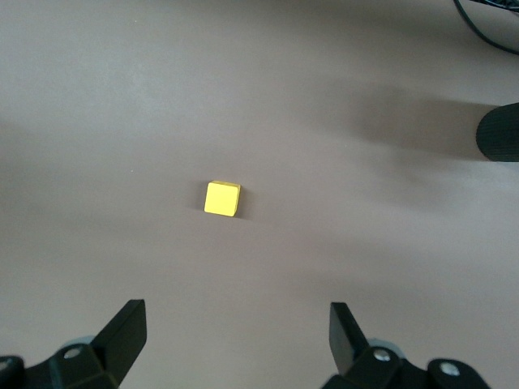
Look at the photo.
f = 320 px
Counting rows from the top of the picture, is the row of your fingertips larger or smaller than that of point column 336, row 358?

smaller

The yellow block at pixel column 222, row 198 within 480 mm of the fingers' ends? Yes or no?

yes

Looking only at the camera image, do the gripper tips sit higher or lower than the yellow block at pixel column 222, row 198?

lower

